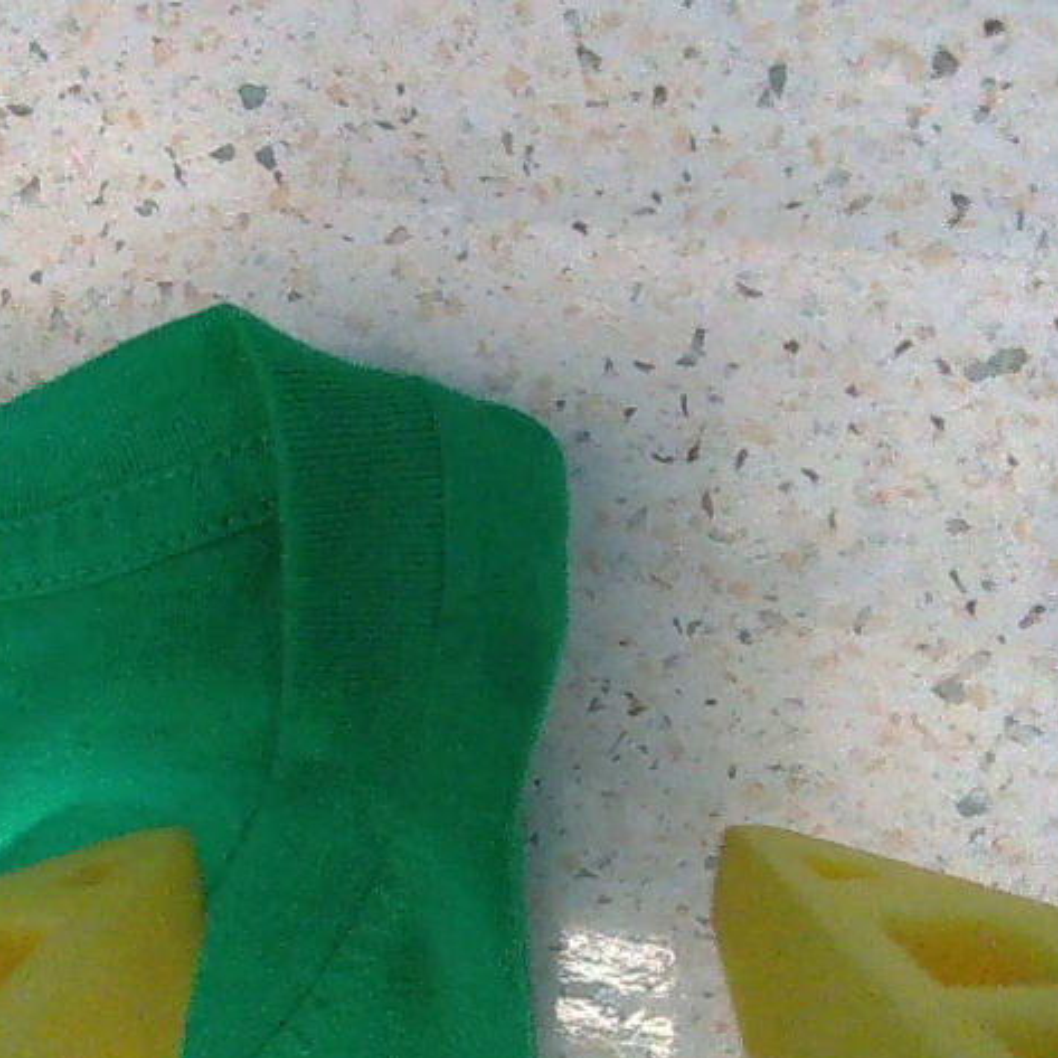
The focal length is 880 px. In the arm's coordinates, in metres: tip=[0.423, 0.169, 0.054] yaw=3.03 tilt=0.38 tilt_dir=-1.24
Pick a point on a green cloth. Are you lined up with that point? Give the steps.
Green cloth: at (229, 587)
Going straight down, the gripper lands at: (495, 761)
Gap right in the image ≈ -0.039 m
Gap up in the image ≈ 0.025 m
Image right, in the arm's axes = (cos(yaw), sin(yaw)) = (cos(3.03), sin(3.03)) = (-0.994, 0.111)
Image up, in the arm's axes = (-sin(yaw), cos(yaw)) = (-0.111, -0.994)
Move = gap right × image right + gap up × image up = -0.039 × (-0.994, 0.111) + 0.025 × (-0.111, -0.994) = (0.036, -0.029) m
Goal = tip + move = (0.423, 0.169) + (0.036, -0.029) = (0.459, 0.140) m
Distance to move = √(0.036² + (-0.029)²) = 0.046 m
Lined up (within 0.02 m)? 0.046 ≥ 0.02, so no
